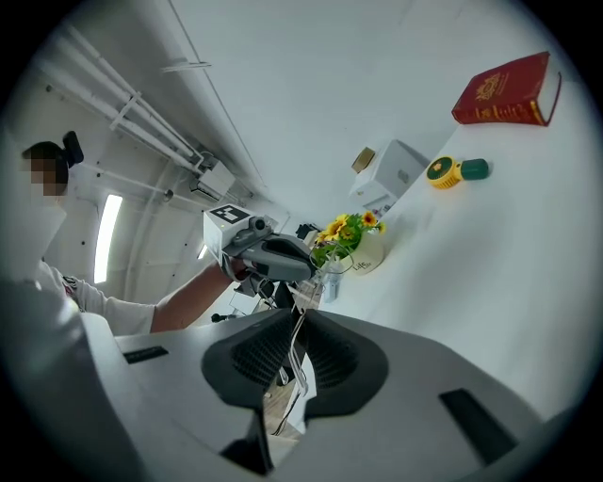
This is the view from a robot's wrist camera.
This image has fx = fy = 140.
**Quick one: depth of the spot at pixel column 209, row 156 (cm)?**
approximately 226.7 cm

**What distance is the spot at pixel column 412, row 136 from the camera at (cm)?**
approximately 47.7 cm

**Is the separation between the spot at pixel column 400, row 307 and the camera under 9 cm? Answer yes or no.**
no

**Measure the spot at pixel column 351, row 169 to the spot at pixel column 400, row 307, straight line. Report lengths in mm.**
approximately 1084 mm

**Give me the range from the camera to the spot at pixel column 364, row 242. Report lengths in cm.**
approximately 34.4 cm

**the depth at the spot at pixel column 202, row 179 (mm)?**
approximately 2234 mm

